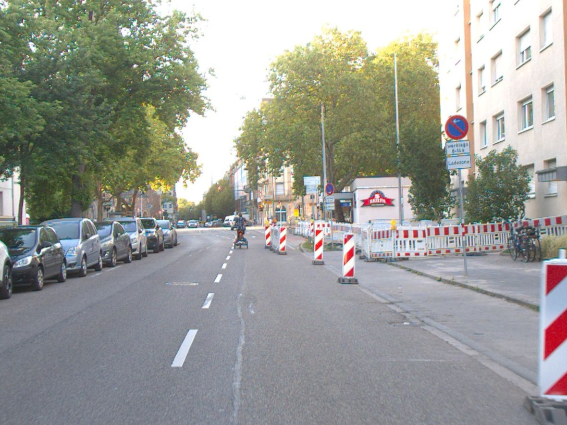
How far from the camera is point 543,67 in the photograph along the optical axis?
33772 mm

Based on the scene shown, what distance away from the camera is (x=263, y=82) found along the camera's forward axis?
7616 cm

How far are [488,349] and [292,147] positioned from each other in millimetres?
67051

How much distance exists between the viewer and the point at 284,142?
246ft

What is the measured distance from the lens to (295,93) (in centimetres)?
7472

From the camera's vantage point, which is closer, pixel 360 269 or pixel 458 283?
pixel 458 283

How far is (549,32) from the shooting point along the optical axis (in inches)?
1320

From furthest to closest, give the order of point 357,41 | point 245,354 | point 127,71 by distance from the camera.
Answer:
1. point 357,41
2. point 127,71
3. point 245,354

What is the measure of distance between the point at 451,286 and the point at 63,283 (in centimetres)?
979

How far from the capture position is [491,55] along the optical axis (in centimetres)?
4263

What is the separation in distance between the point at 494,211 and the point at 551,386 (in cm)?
2827

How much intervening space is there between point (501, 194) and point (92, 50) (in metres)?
21.6

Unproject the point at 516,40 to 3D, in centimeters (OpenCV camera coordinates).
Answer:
(1042, -730, 3787)

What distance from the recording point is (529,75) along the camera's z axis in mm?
35741

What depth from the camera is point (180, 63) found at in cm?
4778

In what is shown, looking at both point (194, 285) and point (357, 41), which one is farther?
point (357, 41)

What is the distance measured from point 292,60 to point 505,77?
3584 centimetres

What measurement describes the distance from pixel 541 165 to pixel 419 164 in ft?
28.8

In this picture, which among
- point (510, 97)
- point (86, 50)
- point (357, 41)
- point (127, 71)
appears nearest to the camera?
point (510, 97)

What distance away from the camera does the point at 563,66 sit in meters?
31.2

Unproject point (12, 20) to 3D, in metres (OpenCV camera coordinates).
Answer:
(-6.97, -4.72, 21.51)

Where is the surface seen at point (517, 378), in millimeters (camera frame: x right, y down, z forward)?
(2251, 1526, 8148)
